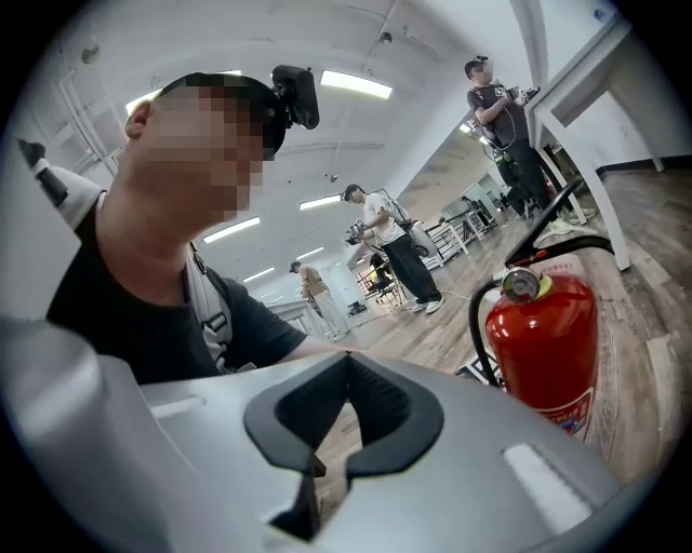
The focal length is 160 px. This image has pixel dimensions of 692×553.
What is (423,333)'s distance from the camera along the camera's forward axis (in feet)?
3.668

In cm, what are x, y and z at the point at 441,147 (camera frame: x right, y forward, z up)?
(191.6, 263.6, 262.4)

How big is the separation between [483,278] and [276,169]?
397.1cm

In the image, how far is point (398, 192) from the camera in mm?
3989

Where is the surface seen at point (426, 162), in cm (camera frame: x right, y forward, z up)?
(169.0, 299.5, 243.6)

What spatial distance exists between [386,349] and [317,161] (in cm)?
397.2

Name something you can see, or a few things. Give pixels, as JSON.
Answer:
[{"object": "red cylindrical fire extinguisher", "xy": [541, 347]}]

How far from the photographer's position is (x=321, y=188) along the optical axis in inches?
169.49

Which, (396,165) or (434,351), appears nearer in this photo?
(434,351)

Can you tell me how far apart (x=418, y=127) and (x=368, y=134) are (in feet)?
3.763

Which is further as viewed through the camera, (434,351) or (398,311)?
(398,311)

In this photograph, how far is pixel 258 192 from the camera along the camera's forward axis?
330.3cm

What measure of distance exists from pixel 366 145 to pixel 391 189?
1345mm

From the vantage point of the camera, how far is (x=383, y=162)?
12.913 ft

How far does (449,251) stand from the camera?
13.083 ft

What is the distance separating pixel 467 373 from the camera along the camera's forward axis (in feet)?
0.906

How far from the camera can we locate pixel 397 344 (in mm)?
1209
